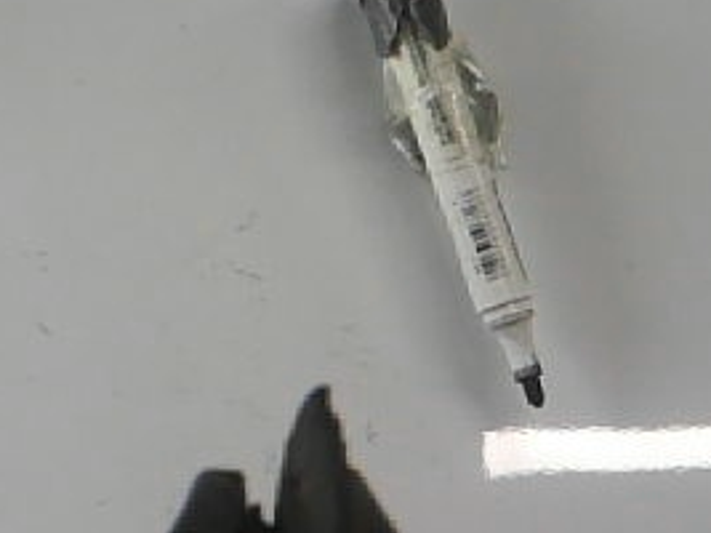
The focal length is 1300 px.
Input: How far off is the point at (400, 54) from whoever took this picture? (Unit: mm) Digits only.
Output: 336
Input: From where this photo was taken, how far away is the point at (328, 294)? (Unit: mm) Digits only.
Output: 349
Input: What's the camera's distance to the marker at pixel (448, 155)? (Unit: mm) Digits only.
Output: 330
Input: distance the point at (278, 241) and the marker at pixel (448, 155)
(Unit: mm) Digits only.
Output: 54
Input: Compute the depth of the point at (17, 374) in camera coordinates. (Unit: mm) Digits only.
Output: 348
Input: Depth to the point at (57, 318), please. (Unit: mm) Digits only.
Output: 350
